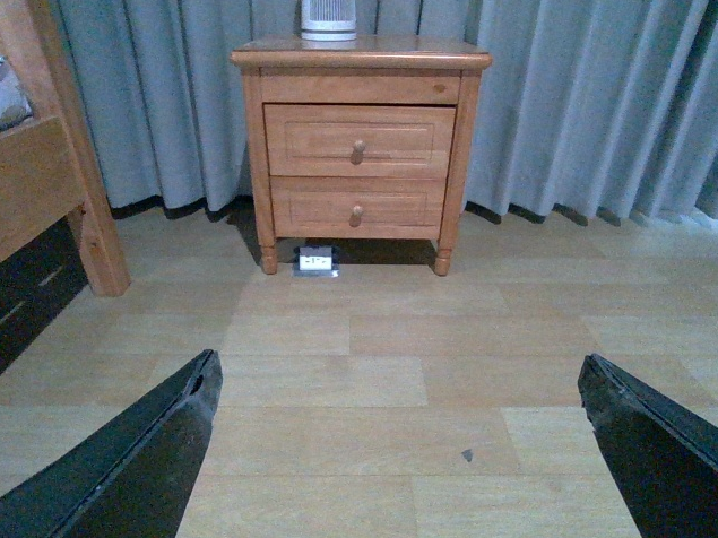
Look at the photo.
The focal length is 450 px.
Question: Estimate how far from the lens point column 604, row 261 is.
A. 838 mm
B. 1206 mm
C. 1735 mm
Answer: B. 1206 mm

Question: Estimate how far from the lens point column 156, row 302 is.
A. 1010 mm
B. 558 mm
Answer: A. 1010 mm

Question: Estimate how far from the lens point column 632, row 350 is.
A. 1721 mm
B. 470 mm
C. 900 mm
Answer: C. 900 mm

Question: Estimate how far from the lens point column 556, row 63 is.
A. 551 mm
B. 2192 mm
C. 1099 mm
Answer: C. 1099 mm

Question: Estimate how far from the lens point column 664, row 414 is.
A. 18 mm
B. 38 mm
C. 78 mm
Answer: C. 78 mm

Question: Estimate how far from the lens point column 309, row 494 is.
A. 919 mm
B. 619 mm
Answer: B. 619 mm

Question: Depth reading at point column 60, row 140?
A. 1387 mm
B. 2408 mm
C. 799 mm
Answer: C. 799 mm

